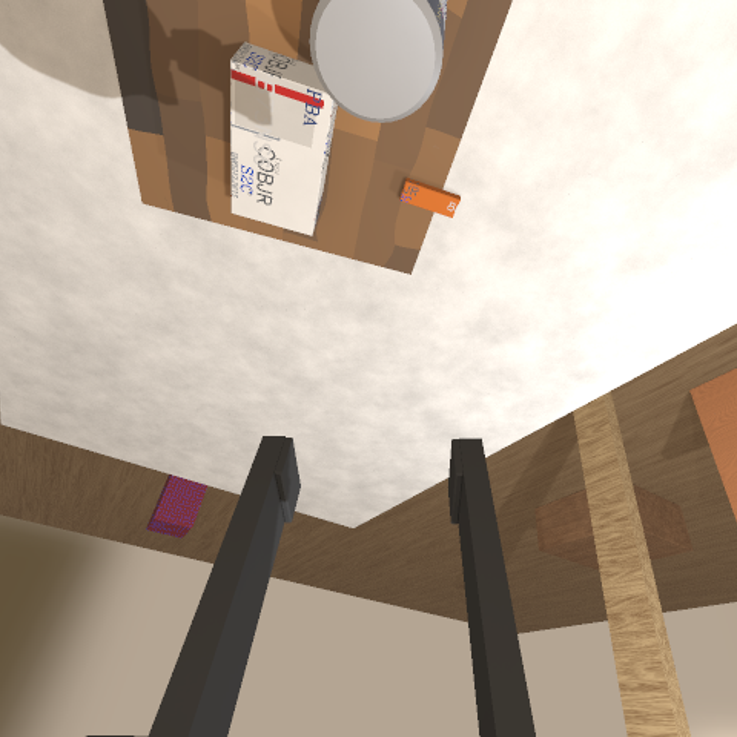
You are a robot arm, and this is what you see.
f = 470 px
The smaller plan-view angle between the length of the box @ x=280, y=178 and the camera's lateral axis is 77°.
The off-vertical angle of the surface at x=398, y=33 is 90°.
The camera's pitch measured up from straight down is 52°.
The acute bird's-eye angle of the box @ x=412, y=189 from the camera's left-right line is 14°.
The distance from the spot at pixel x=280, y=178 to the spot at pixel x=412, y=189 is 11.7 centimeters.
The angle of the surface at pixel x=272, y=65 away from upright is 0°.
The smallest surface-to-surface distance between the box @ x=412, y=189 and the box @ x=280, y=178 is 7.1 centimeters.
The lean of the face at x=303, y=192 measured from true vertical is 90°.
